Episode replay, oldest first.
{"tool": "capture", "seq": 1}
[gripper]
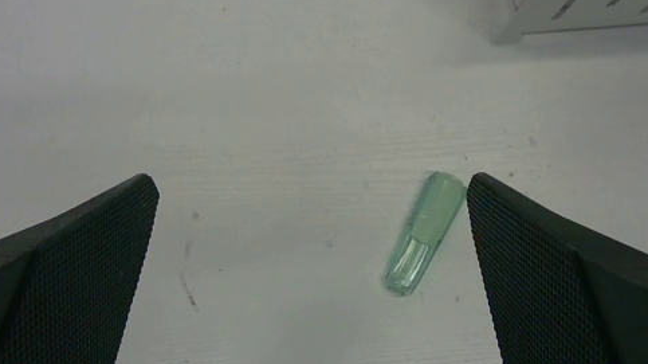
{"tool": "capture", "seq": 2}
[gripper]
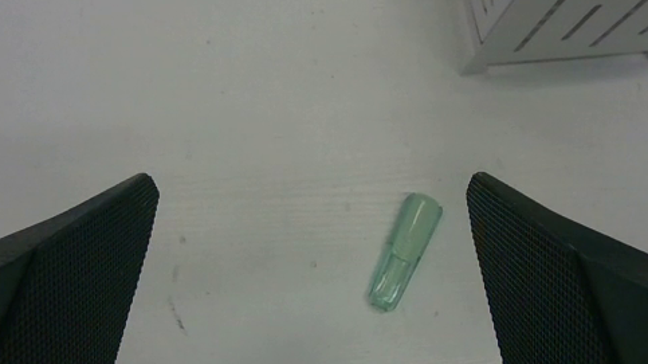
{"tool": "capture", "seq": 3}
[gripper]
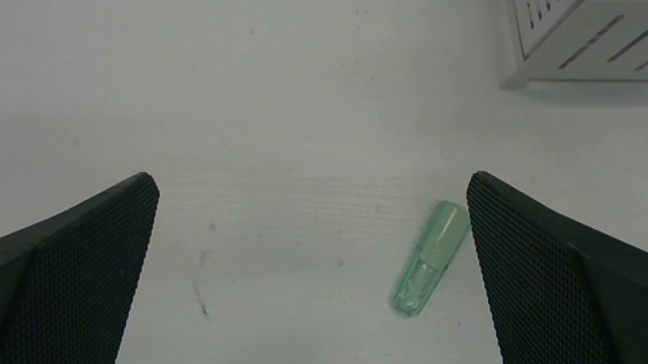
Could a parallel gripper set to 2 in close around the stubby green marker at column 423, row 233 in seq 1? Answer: yes
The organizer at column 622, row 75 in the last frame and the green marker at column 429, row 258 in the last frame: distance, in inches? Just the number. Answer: 8
